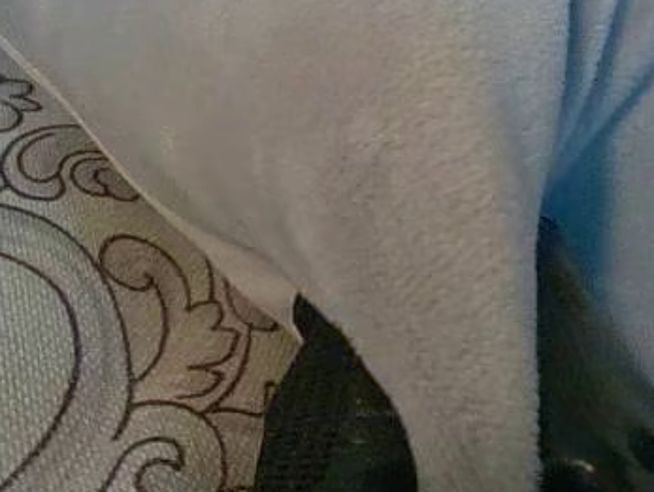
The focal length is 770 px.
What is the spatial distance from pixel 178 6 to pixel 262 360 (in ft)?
0.158

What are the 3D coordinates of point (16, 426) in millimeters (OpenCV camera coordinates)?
(-38, 22, 98)

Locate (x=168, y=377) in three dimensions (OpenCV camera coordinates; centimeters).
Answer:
(-2.1, 1.7, 10.5)

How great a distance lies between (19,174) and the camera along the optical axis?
0.128 m

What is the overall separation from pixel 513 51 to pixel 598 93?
3.3 cm

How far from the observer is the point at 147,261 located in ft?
0.382

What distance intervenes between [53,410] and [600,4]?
0.086 m

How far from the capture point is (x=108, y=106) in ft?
0.393

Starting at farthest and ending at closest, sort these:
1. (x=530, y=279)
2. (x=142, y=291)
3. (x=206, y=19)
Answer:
(x=142, y=291) > (x=206, y=19) > (x=530, y=279)

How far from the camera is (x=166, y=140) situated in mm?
105

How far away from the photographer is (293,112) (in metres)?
0.073

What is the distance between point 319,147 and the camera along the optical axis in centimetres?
6.9

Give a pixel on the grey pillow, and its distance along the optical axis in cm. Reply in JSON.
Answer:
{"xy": [464, 262], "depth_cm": 6.2}

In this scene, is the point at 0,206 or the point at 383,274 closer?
the point at 383,274

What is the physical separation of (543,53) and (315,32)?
22mm

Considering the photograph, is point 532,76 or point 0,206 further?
point 0,206

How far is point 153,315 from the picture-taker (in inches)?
4.35

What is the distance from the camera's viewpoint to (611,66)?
9.7 centimetres
